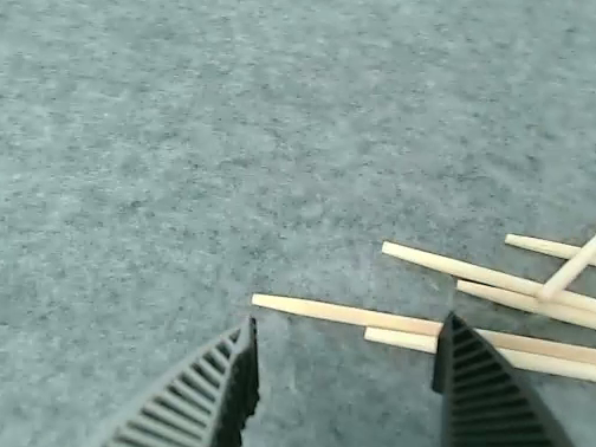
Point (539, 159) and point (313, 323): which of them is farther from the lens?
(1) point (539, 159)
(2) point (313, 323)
(1)
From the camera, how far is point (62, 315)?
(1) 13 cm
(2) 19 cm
(2)
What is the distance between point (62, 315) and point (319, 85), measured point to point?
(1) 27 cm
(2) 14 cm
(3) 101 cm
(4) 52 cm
(2)
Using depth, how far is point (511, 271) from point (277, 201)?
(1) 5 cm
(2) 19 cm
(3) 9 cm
(3)
